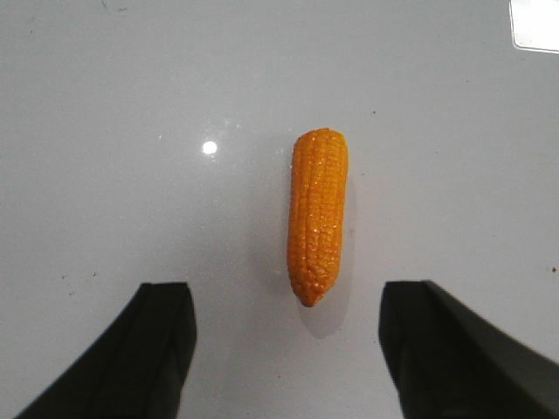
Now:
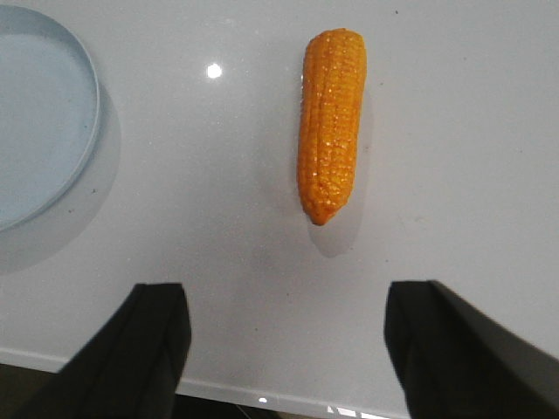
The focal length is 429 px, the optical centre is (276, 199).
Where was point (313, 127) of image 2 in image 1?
[301, 214]
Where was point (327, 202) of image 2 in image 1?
[316, 284]
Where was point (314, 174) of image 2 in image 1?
[303, 258]
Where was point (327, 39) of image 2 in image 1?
[313, 138]
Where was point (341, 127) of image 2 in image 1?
[326, 214]
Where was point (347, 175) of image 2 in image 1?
[333, 258]
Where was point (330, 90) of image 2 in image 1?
[316, 182]
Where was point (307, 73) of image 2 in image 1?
[295, 167]
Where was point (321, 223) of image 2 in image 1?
[311, 305]
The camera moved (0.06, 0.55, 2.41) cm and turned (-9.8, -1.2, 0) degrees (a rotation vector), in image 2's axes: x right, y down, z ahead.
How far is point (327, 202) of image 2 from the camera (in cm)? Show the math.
Match in image 1: (316, 284)
Lens distortion: small
Without the rotation = (316, 284) rotated by (9.8, 1.2, 0) degrees = (324, 210)
Parallax in y = 210 - 202 = 8 px, too small to triangulate
Depth ~ 27.1 cm
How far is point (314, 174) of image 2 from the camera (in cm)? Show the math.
Match in image 1: (303, 258)
Lens distortion: small
Without the rotation = (303, 258) rotated by (9.8, 1.2, 0) degrees = (312, 184)
Parallax in y = 184 - 174 = 10 px
Pixels from centre = 184 - 199 = -15 px
Depth = (focal length * move down - pixels from centre * move ahead) / parallax = (429 * 0.55 - (-15) * 2.41) / 10 = (235.95 - (-36.15)) / 10 = 272.1 / 10 = 27.2 cm
